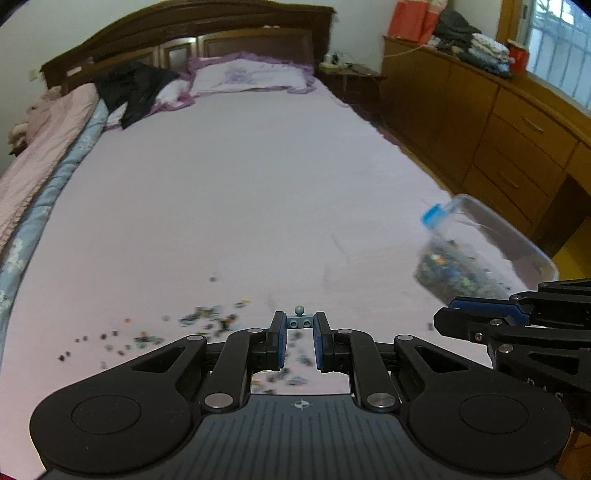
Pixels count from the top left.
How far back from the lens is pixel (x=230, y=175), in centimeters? Approximately 76.8 cm.
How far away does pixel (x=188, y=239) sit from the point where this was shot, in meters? 0.590 m, roughly.
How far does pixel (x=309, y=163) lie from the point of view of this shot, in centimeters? Around 82.8 cm.
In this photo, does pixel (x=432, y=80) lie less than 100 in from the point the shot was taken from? Yes
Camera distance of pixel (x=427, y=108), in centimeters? 157.6 cm.
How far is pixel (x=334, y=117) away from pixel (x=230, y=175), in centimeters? My estimate is 62.4 cm.
